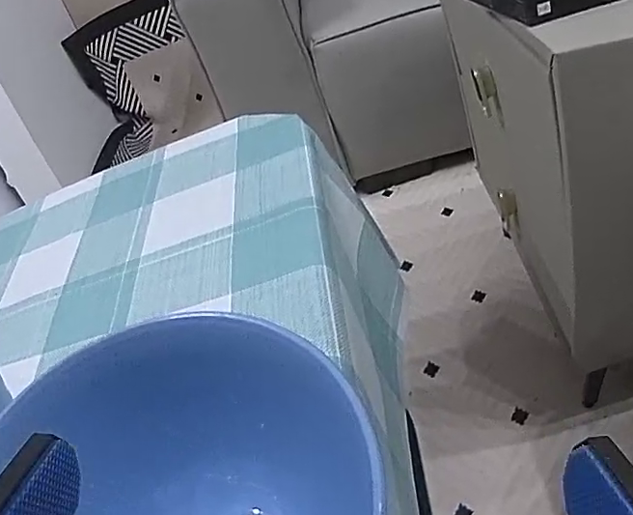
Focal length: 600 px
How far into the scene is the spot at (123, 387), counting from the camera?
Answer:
The spot at (123, 387) has a depth from the camera of 22.4 centimeters.
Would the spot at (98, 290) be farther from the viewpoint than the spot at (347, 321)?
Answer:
yes
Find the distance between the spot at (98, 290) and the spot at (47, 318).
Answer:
In the real scene, the spot at (98, 290) and the spot at (47, 318) are separated by 4.8 centimeters, point to point.
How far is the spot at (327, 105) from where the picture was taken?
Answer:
The distance between the lens and the spot at (327, 105) is 106.0 centimeters.
